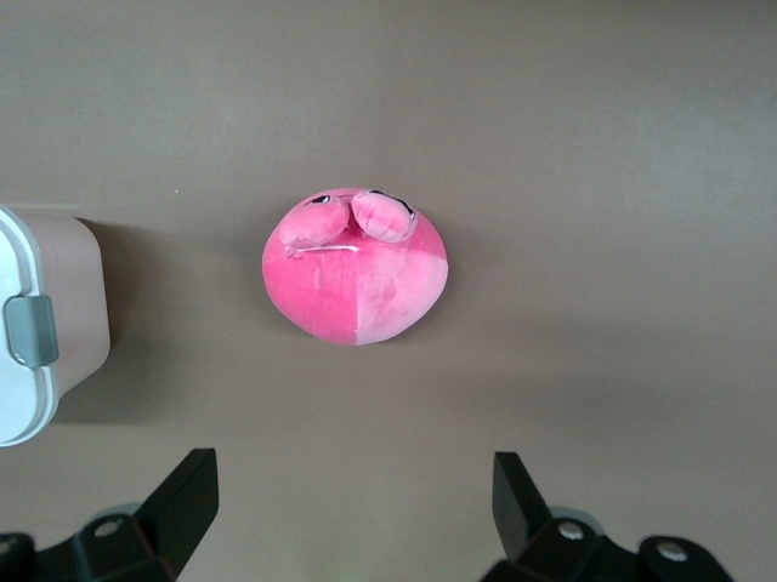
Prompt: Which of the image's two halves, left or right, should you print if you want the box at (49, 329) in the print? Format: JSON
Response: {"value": "left"}

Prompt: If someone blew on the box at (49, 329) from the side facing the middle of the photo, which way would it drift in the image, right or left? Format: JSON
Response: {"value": "left"}

